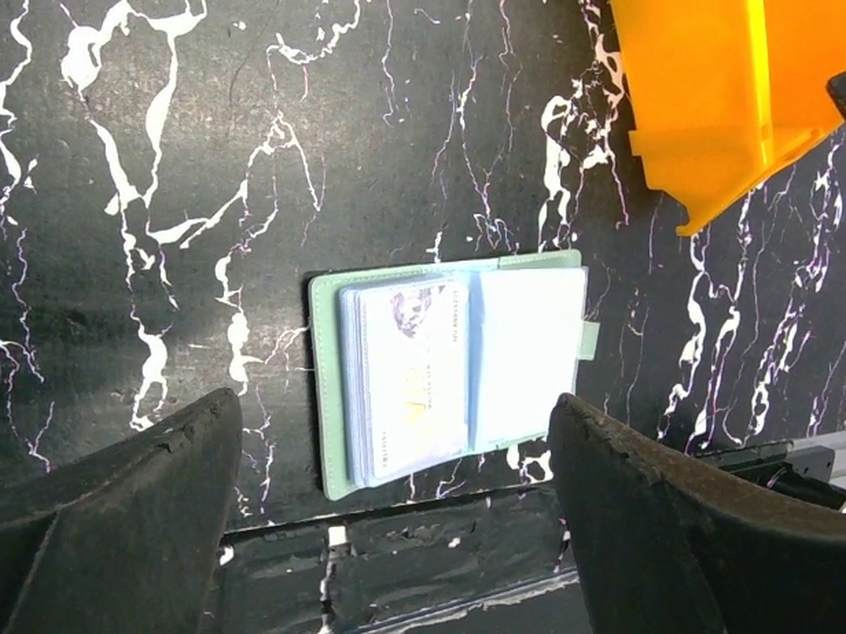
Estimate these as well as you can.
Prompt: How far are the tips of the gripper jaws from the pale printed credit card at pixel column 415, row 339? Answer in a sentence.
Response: The Euclidean distance from the gripper fingertips to the pale printed credit card at pixel column 415, row 339 is 12.4 centimeters.

